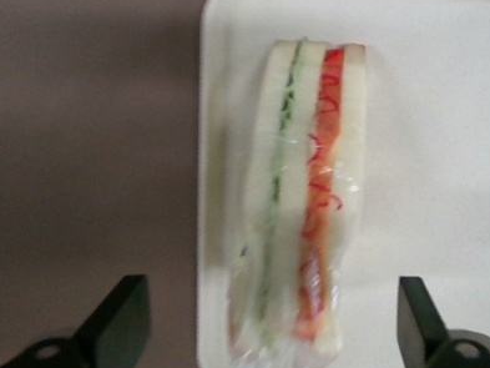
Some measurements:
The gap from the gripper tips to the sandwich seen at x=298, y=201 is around 3.9 cm.
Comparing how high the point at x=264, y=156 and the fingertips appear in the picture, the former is higher.
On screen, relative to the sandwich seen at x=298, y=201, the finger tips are lower.
